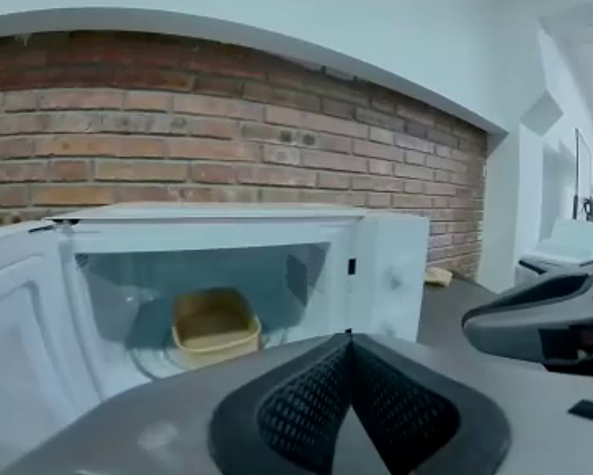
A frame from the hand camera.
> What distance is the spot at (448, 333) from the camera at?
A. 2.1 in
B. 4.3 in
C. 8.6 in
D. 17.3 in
D. 17.3 in
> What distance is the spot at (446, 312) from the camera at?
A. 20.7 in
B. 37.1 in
A. 20.7 in
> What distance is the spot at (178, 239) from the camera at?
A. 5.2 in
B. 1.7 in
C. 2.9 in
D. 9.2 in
D. 9.2 in
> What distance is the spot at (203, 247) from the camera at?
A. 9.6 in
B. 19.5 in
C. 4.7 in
A. 9.6 in
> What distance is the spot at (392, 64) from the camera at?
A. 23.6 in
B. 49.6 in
A. 23.6 in
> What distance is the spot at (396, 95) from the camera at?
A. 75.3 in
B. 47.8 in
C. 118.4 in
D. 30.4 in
D. 30.4 in
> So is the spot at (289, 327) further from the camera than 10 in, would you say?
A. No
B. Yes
B. Yes
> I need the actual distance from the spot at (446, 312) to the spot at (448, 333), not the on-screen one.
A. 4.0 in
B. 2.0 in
A. 4.0 in
